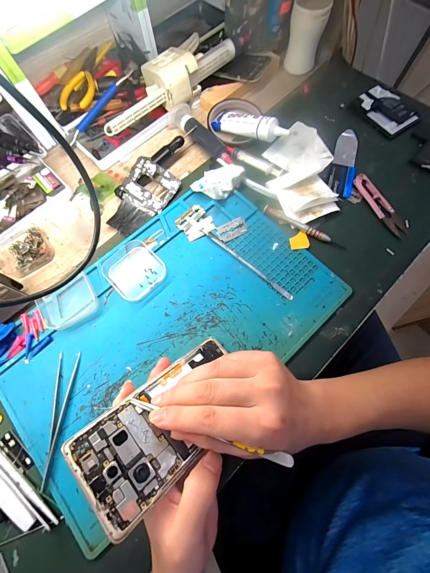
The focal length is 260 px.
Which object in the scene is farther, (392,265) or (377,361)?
(377,361)

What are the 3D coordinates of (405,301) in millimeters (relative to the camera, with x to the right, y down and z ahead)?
(812, 66, 1089)

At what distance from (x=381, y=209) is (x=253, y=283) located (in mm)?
202

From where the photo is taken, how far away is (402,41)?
32.70 inches

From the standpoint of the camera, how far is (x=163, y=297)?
31.4cm

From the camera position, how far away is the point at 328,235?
0.333m

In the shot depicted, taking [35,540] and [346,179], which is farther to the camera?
[346,179]

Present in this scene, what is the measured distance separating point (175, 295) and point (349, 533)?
12.98 inches

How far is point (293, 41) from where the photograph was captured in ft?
1.332

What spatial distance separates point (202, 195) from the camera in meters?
0.357

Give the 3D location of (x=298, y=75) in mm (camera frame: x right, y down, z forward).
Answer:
(143, -363, 438)

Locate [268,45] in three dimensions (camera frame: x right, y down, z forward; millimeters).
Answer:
(88, -396, 419)

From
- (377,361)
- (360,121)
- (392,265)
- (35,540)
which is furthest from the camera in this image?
(377,361)

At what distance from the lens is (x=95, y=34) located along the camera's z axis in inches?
16.92

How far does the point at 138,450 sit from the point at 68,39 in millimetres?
603

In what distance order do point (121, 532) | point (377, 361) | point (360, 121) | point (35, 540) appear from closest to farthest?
point (121, 532) → point (35, 540) → point (360, 121) → point (377, 361)

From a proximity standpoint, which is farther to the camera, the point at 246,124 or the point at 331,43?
the point at 331,43

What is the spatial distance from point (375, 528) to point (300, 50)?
652mm

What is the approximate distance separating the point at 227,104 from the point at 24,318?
16.68 inches

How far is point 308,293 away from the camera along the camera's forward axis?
0.308 m

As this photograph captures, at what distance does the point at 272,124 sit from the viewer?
1.137 ft

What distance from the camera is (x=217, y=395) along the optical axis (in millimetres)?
192

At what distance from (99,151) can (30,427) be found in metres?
0.379
